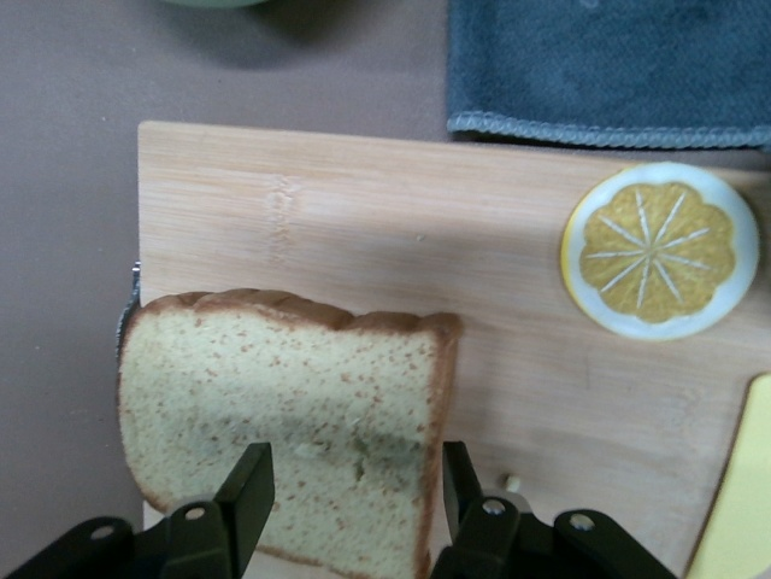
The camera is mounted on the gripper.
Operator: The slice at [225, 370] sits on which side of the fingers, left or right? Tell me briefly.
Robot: The slice at [225, 370]? left.
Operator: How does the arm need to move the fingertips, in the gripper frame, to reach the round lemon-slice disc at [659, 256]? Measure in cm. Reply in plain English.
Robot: About 10.0 cm to the right, 7.2 cm up and 0.5 cm back.
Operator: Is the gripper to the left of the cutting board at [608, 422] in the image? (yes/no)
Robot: yes
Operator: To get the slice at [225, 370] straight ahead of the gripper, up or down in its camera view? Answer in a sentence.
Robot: Head up to aim at the slice at [225, 370].
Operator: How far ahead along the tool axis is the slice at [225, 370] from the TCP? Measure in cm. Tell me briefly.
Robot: Around 2.8 cm forward.
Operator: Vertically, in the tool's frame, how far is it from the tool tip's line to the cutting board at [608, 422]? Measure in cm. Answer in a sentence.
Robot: Nudge it 1.1 cm up.
